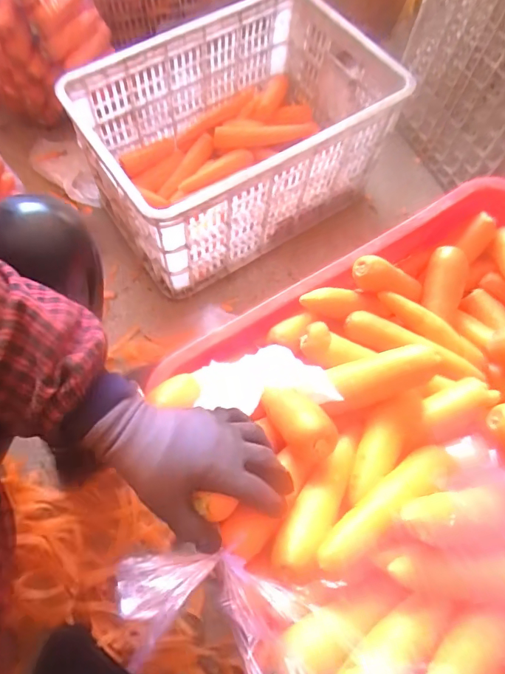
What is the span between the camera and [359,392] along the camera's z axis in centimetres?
47.3

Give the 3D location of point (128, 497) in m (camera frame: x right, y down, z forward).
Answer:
(-0.207, 0.262, 0.714)

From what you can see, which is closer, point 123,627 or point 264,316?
point 264,316

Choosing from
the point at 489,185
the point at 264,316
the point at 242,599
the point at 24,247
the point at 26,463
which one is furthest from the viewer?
the point at 26,463

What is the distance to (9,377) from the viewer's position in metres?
0.320

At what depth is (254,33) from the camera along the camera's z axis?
88.7 cm

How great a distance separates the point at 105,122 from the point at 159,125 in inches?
5.97

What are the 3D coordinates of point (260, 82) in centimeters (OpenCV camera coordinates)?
(1.2, -58.7, 101.0)

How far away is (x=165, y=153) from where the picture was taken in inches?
36.43

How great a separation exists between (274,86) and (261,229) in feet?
1.324

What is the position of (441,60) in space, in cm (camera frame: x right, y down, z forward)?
(37.0, -55.3, 90.8)

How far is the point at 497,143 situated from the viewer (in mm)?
853

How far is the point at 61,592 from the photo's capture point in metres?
0.647

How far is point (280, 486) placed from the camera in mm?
392

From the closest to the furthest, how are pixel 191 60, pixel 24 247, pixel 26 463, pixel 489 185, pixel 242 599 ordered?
pixel 242 599
pixel 24 247
pixel 489 185
pixel 26 463
pixel 191 60

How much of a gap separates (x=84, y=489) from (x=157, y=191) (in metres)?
0.583

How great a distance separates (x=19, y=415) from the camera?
333 mm

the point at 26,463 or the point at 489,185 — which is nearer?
the point at 489,185

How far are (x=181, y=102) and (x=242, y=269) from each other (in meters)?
0.380

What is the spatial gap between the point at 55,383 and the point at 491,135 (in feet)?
2.981

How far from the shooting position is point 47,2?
2.630ft

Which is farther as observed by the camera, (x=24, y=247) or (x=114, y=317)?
(x=114, y=317)

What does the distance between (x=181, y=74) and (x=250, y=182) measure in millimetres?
358
